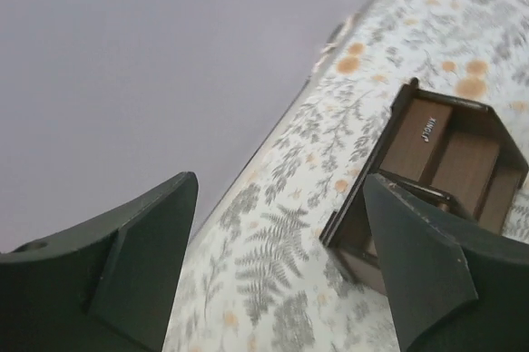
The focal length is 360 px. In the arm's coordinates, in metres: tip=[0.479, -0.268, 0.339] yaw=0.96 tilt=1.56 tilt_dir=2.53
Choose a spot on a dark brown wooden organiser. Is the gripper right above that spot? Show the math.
Dark brown wooden organiser: pixel (445, 147)
Where the gripper would land: (386, 329)
Error right in the image ≈ 0.099 m
Error up in the image ≈ 0.146 m
Image right, in the arm's axes = (cos(yaw), sin(yaw)) = (cos(0.96), sin(0.96)) = (0.574, 0.819)
Image up, in the arm's axes = (-sin(yaw), cos(yaw)) = (-0.819, 0.574)
Move = error right × image right + error up × image up = 0.099 × (0.574, 0.819) + 0.146 × (-0.819, 0.574) = (-0.063, 0.165) m
Target = tip + move = (0.479, -0.268) + (-0.063, 0.165) = (0.416, -0.103) m
Length of the move = √((-0.063)² + 0.165²) = 0.177 m
Lined up (within 0.02 m)? 0.177 ≥ 0.02, so no
